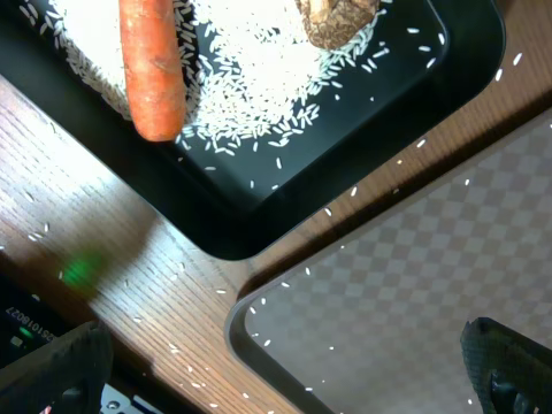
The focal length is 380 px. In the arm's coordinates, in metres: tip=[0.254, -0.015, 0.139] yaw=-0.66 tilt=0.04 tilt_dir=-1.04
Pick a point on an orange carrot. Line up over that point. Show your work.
Orange carrot: pixel (153, 69)
Where the gripper would land: (277, 152)
Error right in the picture ≈ -0.059 m
Error up in the picture ≈ 0.050 m
Picture right, in the arm's axes = (cos(yaw), sin(yaw)) = (cos(-0.66), sin(-0.66)) = (0.790, -0.613)
Picture up, in the arm's axes = (-sin(yaw), cos(yaw)) = (0.613, 0.790)
Move = error right × picture right + error up × picture up = -0.059 × (0.790, -0.613) + 0.050 × (0.613, 0.790) = (-0.016, 0.076) m
New position = tip + move = (0.254, -0.015) + (-0.016, 0.076) = (0.238, 0.061) m
Distance to move = √((-0.016)² + 0.076²) = 0.078 m
Lined up before the move (within 0.02 m)? 0.078 ≥ 0.02, so no
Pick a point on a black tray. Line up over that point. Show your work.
Black tray: pixel (261, 224)
Where the gripper would land: (277, 152)
Error right in the picture ≈ -0.010 m
Error up in the picture ≈ -0.041 m
Picture right, in the arm's axes = (cos(yaw), sin(yaw)) = (cos(-0.66), sin(-0.66)) = (0.790, -0.613)
Picture up, in the arm's axes = (-sin(yaw), cos(yaw)) = (0.613, 0.790)
Move = error right × picture right + error up × picture up = -0.010 × (0.790, -0.613) + (-0.041) × (0.613, 0.790) = (-0.033, -0.026) m
New position = tip + move = (0.254, -0.015) + (-0.033, -0.026) = (0.221, -0.041) m
Distance to move = √((-0.033)² + (-0.026)²) = 0.042 m
Lined up before the move (within 0.02 m)? 0.042 ≥ 0.02, so no
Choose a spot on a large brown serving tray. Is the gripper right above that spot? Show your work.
Large brown serving tray: pixel (469, 230)
Where the gripper would land: (277, 152)
Error right in the picture ≈ 0.131 m
Error up in the picture ≈ -0.055 m
Picture right, in the arm's axes = (cos(yaw), sin(yaw)) = (cos(-0.66), sin(-0.66)) = (0.790, -0.613)
Picture up, in the arm's axes = (-sin(yaw), cos(yaw)) = (0.613, 0.790)
Move = error right × picture right + error up × picture up = 0.131 × (0.790, -0.613) + (-0.055) × (0.613, 0.790) = (0.070, -0.124) m
New position = tip + move = (0.254, -0.015) + (0.070, -0.124) = (0.324, -0.139) m
Distance to move = √(0.070² + (-0.124)²) = 0.142 m
Lined up (within 0.02 m)? 0.142 ≥ 0.02, so no
